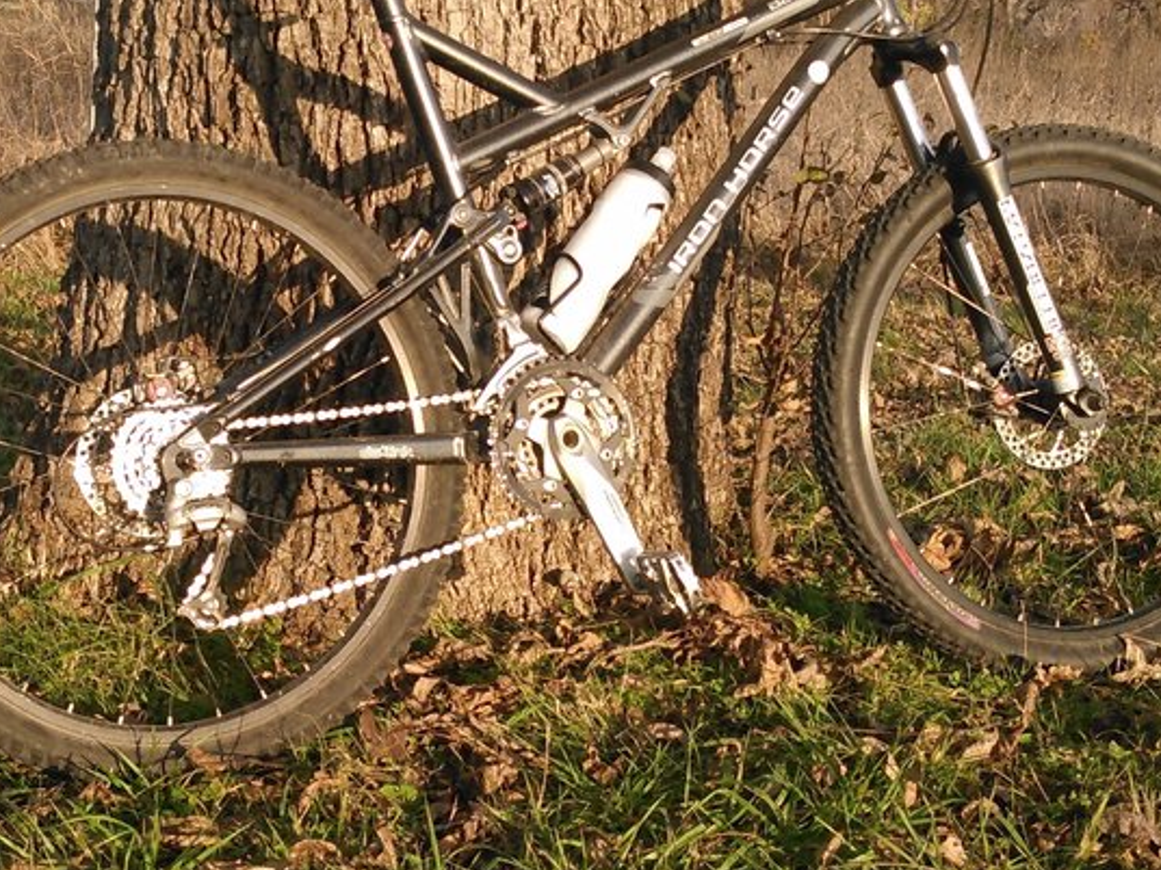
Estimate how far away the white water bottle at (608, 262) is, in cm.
268.9
